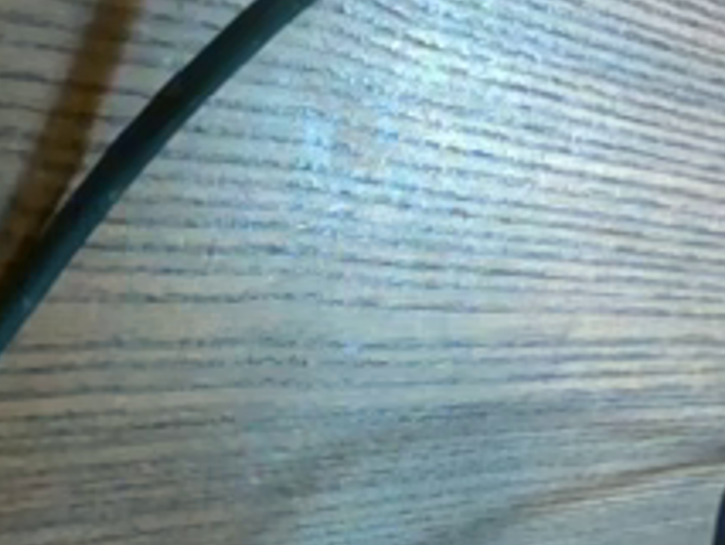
Prompt: I'd like the distance from the camera to the surface at (250,345). (Unit: mm) Answer in JSON.
Response: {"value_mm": 142}

Prompt: distance camera the surface at (416,495)
(Unit: mm) Answer in JSON.
Response: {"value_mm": 175}

Prompt: From where the camera is, is the surface at (311,80) the more distant one compared to the surface at (597,424)? Answer in JSON.
Response: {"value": false}

Prompt: Which one is closer up, the surface at (539,52) or the surface at (182,342)? Answer in JSON.
Response: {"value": "surface at (182,342)"}

